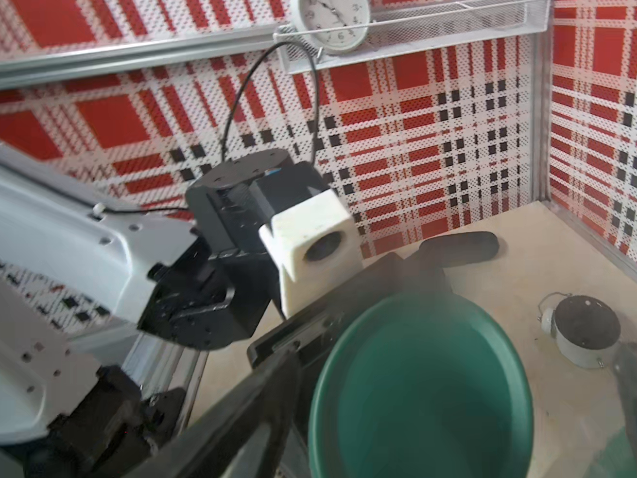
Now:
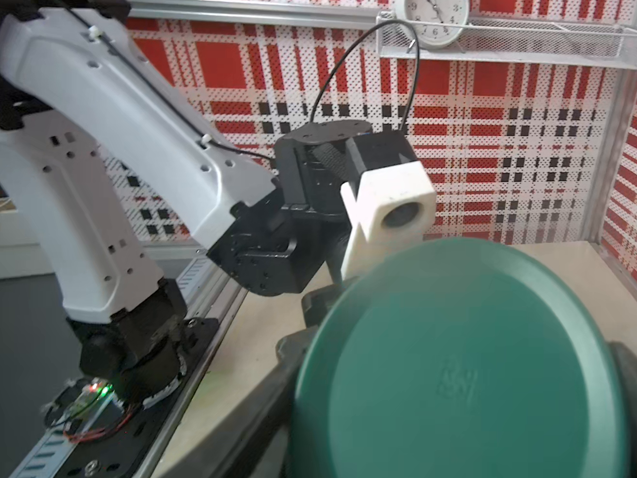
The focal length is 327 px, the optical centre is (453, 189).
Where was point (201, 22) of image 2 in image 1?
[75, 80]
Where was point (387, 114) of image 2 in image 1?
[314, 129]
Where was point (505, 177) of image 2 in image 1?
[449, 161]
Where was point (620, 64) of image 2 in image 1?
[529, 29]
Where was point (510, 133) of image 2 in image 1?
[444, 118]
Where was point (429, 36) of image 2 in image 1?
[336, 42]
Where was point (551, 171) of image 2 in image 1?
[491, 144]
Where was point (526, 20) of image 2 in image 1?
[432, 5]
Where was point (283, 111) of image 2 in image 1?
[200, 153]
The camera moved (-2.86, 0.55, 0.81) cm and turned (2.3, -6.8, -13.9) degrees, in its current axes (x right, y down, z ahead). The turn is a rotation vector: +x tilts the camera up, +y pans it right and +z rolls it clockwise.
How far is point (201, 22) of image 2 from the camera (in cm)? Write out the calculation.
Same point in image 1: (75, 80)
Lens distortion: small, but non-square pixels can throw off triangulation
Depth ≈ 53.4 cm
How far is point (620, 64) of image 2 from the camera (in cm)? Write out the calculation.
Same point in image 1: (529, 29)
Lens distortion: small, but non-square pixels can throw off triangulation
Depth ≈ 57.4 cm
